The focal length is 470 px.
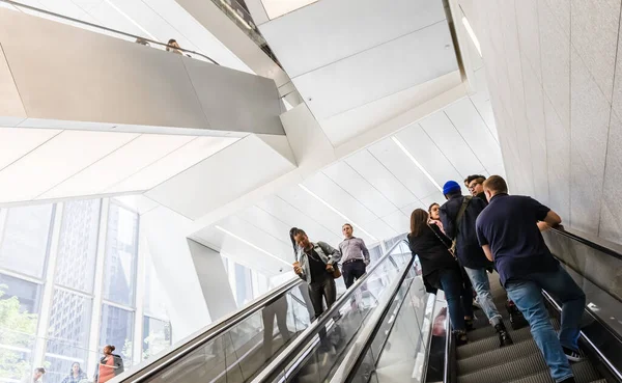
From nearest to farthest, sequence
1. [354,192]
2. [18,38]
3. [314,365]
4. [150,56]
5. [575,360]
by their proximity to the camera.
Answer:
[575,360], [314,365], [18,38], [150,56], [354,192]

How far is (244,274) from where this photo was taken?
22031 millimetres

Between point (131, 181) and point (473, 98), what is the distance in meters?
7.35

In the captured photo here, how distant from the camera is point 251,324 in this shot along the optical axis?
19.2ft

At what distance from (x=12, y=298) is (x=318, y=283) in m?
7.67

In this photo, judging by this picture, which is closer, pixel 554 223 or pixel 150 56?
pixel 554 223

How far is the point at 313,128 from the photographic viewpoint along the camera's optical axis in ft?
39.5

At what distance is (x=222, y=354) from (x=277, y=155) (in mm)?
6946

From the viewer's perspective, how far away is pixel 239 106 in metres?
10.4

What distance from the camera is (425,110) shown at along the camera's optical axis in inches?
399

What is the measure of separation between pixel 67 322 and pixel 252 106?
22.9 feet

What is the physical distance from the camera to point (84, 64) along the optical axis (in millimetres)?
6371

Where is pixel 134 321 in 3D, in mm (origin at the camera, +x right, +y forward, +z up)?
(-5331, 14086, -3909)

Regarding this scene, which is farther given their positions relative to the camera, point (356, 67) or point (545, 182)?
point (356, 67)

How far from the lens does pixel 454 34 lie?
8602mm

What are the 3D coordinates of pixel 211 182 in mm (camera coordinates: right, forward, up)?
(-2529, 11930, 238)

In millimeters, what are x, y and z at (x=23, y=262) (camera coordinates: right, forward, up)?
(-6627, 10758, -1624)

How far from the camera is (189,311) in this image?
1320 cm

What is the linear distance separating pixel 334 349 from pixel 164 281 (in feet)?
31.6

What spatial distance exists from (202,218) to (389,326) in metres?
9.51

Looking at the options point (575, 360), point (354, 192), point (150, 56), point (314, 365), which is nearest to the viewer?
point (575, 360)

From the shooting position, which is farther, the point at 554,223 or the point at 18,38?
the point at 18,38

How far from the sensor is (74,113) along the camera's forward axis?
596cm
